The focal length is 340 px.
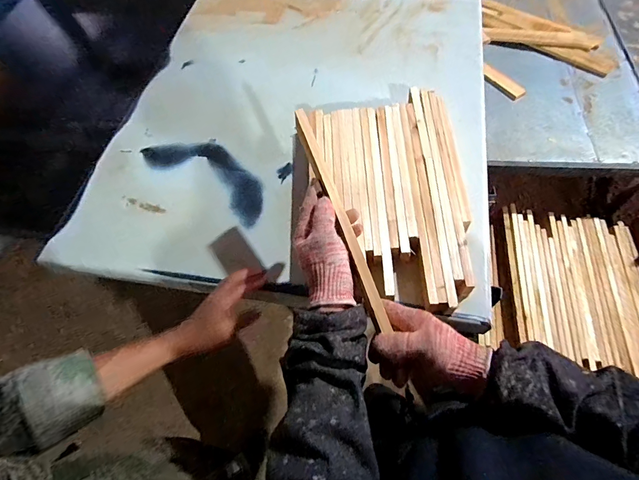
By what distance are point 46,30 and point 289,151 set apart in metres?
1.195

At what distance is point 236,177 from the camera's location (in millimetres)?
724

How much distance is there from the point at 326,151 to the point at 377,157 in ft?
0.324

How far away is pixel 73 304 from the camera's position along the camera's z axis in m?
1.493

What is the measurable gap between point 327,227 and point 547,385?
0.299 meters

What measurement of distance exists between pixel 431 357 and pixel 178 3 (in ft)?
5.374

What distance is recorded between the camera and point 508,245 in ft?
3.177

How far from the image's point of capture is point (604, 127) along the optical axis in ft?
3.029

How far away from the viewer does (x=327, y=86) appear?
0.803m

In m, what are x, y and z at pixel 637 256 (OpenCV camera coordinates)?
(0.883, 0.045, 0.890)

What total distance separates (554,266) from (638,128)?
0.464 meters

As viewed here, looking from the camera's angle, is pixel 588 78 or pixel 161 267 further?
pixel 588 78

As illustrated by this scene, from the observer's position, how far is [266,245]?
2.119ft

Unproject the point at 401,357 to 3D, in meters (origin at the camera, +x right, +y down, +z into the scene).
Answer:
(0.096, 0.135, 0.396)

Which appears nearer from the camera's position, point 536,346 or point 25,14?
point 536,346

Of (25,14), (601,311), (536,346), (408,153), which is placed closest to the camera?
(536,346)

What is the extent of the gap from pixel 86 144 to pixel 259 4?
0.612 m

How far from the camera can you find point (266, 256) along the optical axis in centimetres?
63.5

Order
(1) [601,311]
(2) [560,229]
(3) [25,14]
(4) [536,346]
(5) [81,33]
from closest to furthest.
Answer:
(4) [536,346], (1) [601,311], (2) [560,229], (3) [25,14], (5) [81,33]

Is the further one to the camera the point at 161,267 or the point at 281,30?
the point at 281,30

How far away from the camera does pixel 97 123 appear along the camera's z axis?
853mm

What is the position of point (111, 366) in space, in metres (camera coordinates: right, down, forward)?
(-0.285, 0.173, 0.503)

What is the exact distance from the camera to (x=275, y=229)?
65.9 centimetres
